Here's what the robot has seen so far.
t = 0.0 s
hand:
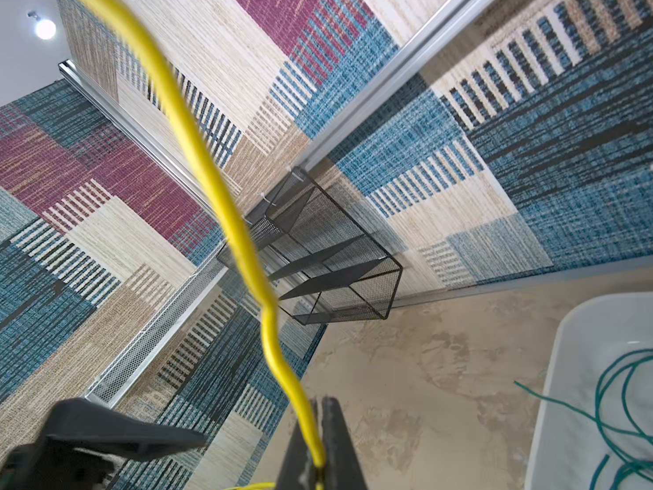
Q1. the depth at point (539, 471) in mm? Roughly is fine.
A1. 275 millimeters.

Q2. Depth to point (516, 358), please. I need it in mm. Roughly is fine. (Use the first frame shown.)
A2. 425 millimeters.

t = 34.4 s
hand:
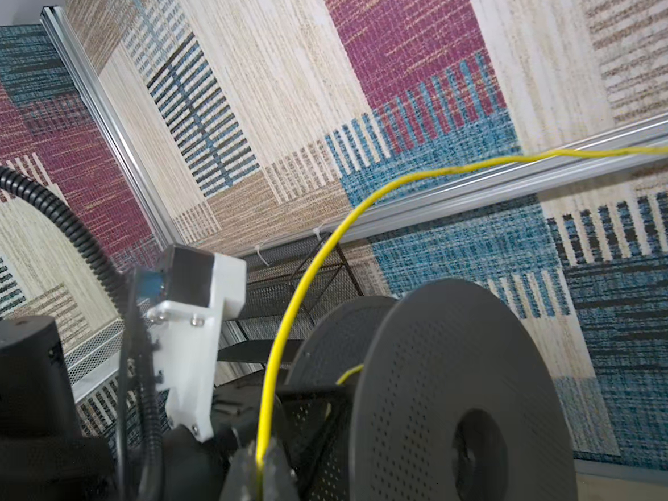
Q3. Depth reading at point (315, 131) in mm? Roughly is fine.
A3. 553 millimeters.

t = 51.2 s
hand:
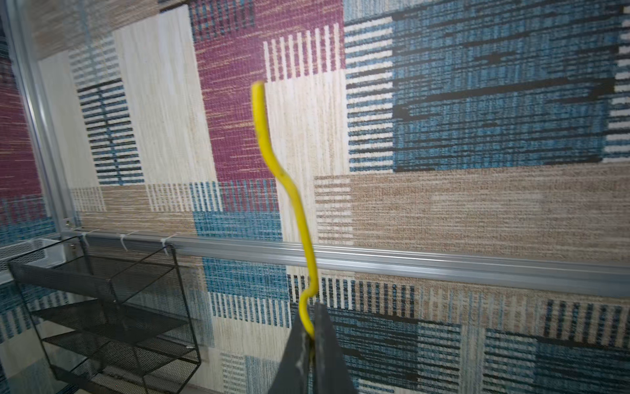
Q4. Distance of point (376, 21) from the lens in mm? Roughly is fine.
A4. 324 millimeters.

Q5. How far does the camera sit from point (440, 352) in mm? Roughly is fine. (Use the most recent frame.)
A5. 401 millimeters.

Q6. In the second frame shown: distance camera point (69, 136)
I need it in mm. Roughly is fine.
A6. 665 millimeters.

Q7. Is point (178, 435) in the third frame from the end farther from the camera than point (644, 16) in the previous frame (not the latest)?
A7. No.

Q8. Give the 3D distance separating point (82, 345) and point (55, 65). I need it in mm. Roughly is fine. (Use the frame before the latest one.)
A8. 512 millimeters.

